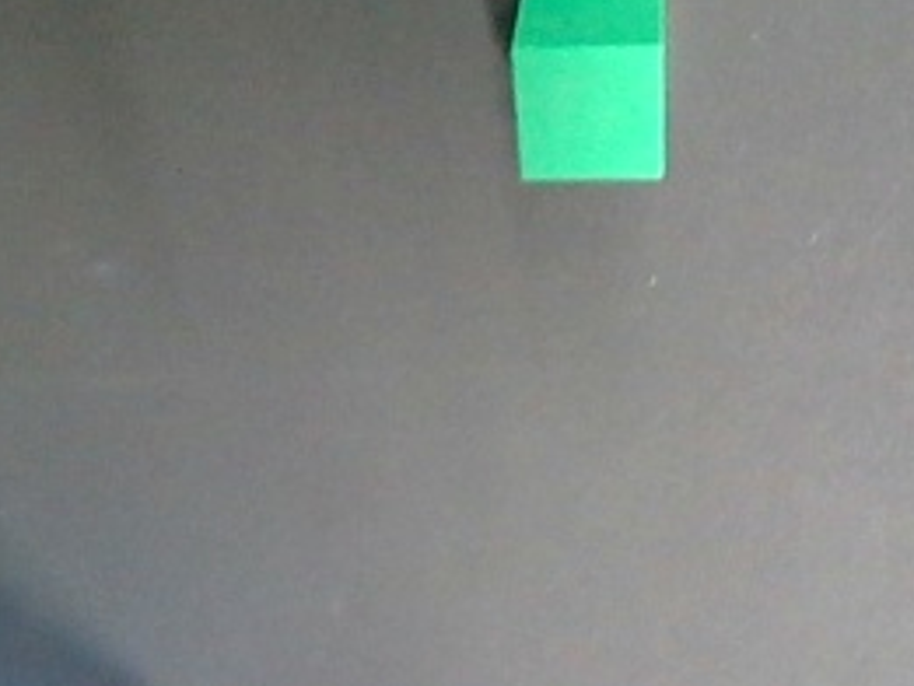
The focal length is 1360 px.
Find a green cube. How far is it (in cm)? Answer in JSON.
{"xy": [590, 40], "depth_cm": 31.0}
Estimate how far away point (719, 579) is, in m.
0.477
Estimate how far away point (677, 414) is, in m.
0.426
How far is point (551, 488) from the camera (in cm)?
45.2
